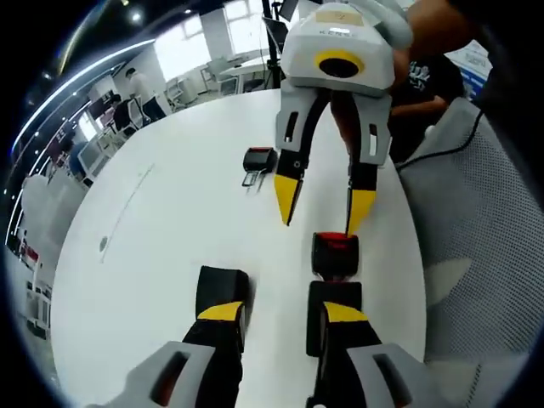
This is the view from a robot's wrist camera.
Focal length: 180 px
camera-to-spot at x=299, y=150 distance (cm): 14.2
camera-to-spot at x=389, y=87 distance (cm): 8.4
camera-to-spot at x=318, y=178 distance (cm): 26.6
